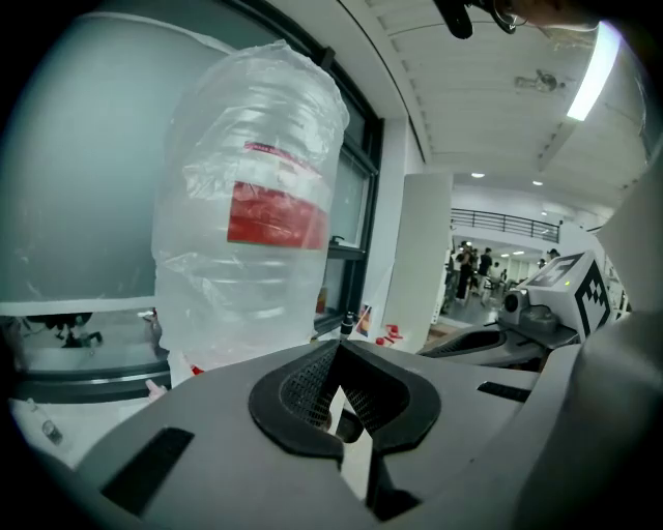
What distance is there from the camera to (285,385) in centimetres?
5.2

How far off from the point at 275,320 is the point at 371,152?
1.76 meters

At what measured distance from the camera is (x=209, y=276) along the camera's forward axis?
0.12 meters

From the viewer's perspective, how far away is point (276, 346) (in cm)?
18.8

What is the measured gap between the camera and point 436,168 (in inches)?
81.25

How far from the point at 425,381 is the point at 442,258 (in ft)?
4.36

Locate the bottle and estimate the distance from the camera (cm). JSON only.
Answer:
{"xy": [258, 237], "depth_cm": 13.9}

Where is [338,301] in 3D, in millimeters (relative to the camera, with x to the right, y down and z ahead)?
(29, 397, 1567)

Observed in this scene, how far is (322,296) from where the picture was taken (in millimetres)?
1550

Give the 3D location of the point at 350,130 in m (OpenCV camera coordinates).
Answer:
(0.143, -1.237, 1.209)

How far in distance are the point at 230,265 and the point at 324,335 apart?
1.18 m

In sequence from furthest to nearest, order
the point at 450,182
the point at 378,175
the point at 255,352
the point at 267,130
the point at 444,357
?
the point at 378,175 > the point at 450,182 > the point at 255,352 > the point at 267,130 > the point at 444,357

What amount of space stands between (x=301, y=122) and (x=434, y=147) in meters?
2.92

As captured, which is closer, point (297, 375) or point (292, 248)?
point (297, 375)

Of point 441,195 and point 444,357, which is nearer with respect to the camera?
point 444,357

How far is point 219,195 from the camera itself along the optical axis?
0.11 meters

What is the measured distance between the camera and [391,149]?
51.18 inches

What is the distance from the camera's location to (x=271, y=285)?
0.528 feet
